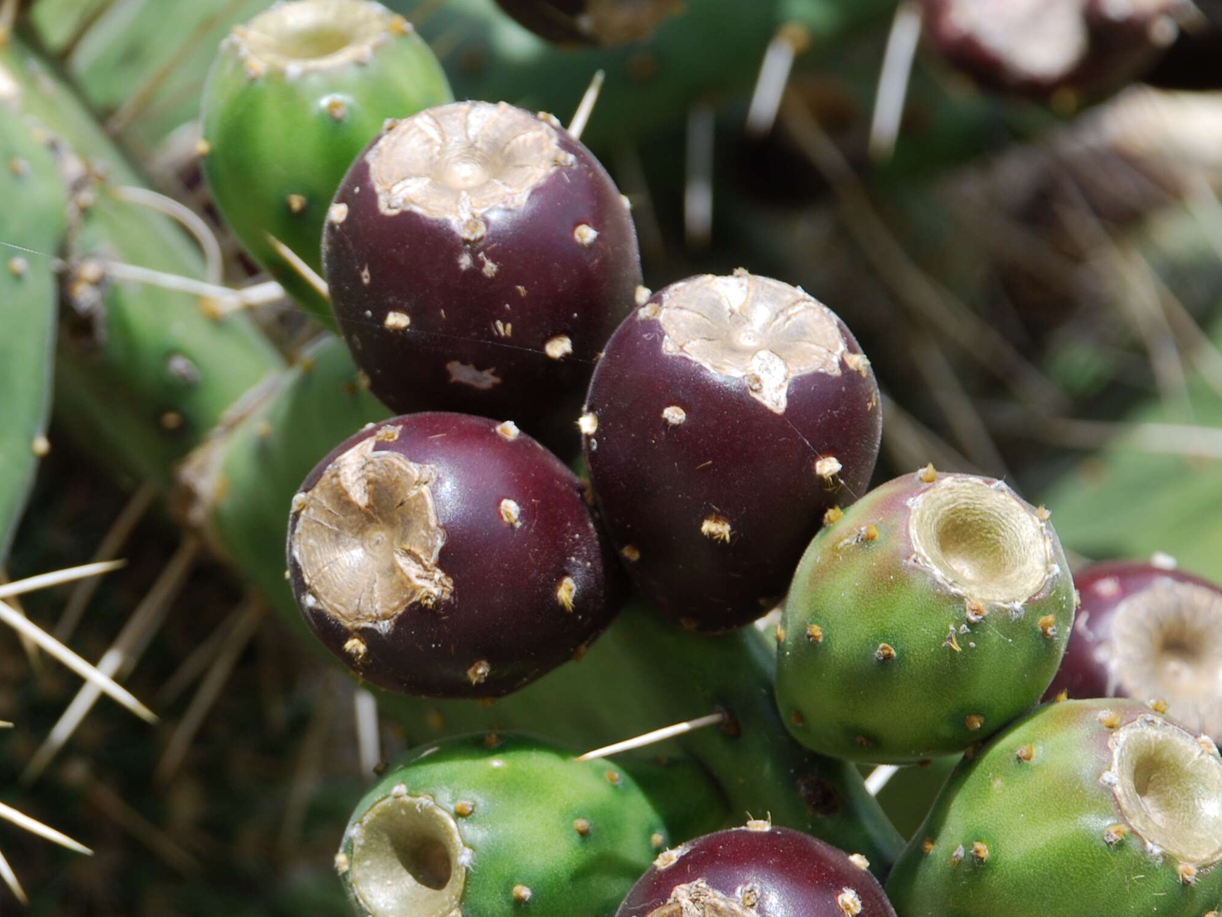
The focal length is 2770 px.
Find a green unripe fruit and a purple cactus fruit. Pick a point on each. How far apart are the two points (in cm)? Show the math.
Green unripe fruit: at (1073, 851), depth: about 33.9 cm
Purple cactus fruit: at (727, 439), depth: about 35.6 cm
Gap in the image plane: about 6.4 cm
Depth gap = 35.6 - 33.9 = 1.7 cm
Total distance = sqrt(gap in the image plane^2 + depth gap^2) = sqrt(6.4^2 + 1.7^2) = 6.6 cm
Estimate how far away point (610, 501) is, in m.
0.369
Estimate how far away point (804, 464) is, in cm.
35.7
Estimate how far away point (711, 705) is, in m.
0.388
